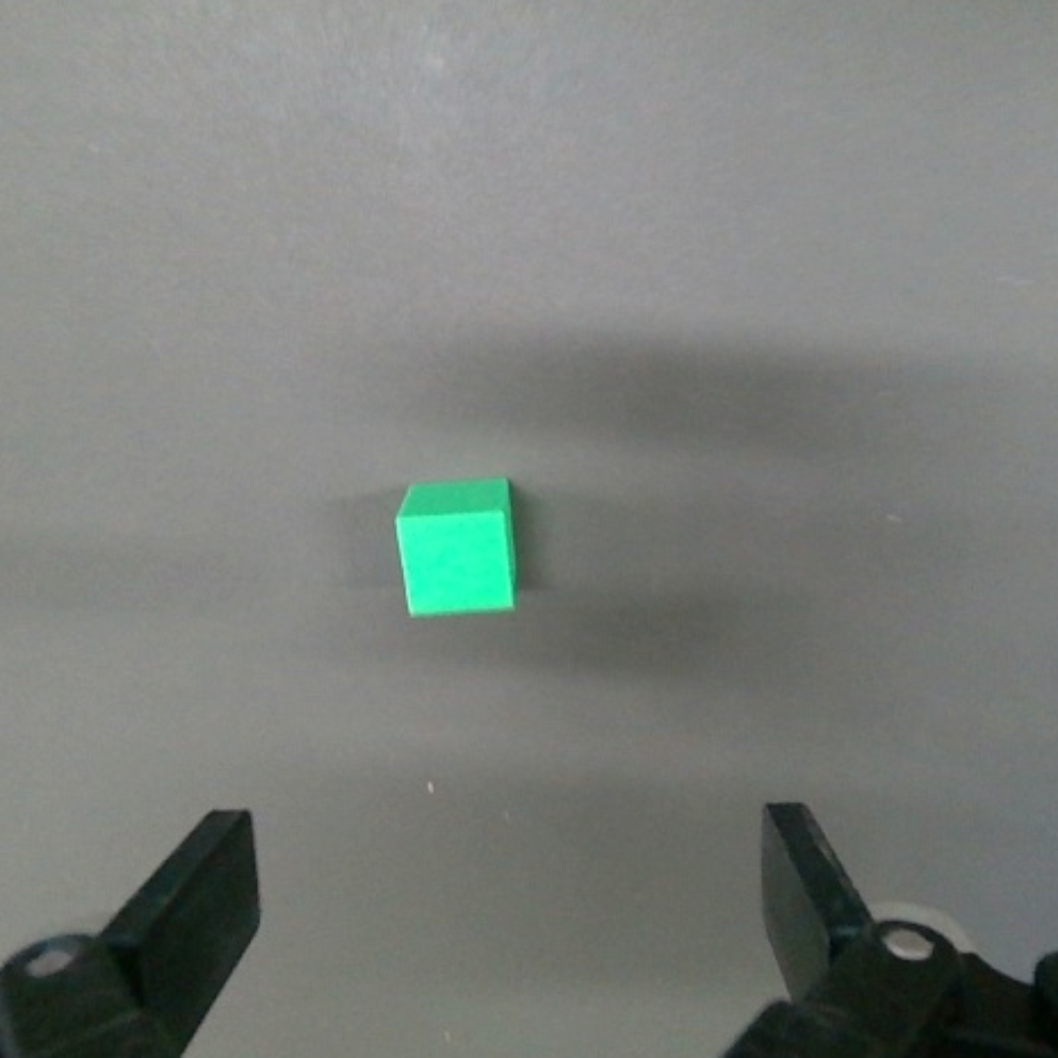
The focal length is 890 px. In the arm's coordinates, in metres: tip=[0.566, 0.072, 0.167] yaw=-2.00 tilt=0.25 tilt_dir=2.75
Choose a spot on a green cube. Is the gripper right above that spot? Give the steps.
Green cube: pixel (457, 543)
Going straight down, the gripper lands at: (533, 545)
Gap right in the image ~ -0.024 m
Gap up in the image ~ 0.014 m
Image right, in the arm's axes = (cos(yaw), sin(yaw)) = (cos(-2.00), sin(-2.00)) = (-0.416, -0.909)
Image up, in the arm's axes = (-sin(yaw), cos(yaw)) = (0.909, -0.416)
Move = gap right * image right + gap up * image up = -0.024 * (-0.416, -0.909) + 0.014 * (0.909, -0.416) = (0.023, 0.016) m
Target = tip + move = (0.566, 0.072) + (0.023, 0.016) = (0.589, 0.088) m
Distance to move = sqrt(0.023**2 + 0.016**2) = 0.028 m
Lined up (within 0.02 m)? 0.028 >= 0.02, so no
